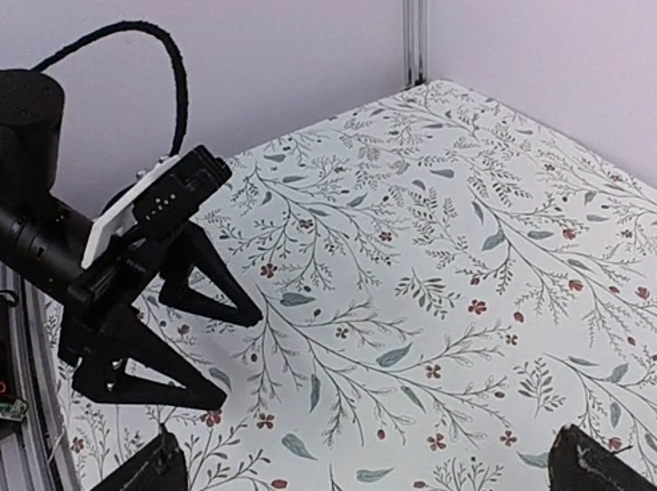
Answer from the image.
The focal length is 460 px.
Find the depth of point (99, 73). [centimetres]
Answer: Roughly 50.8 cm.
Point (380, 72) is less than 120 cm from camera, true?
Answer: Yes.
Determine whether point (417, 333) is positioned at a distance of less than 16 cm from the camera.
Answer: No.
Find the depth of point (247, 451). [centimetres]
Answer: Roughly 32.2 cm.
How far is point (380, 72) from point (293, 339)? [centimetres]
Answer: Roughly 54.8 cm.
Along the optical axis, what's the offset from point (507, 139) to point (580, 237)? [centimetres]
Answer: Roughly -14.8 cm.
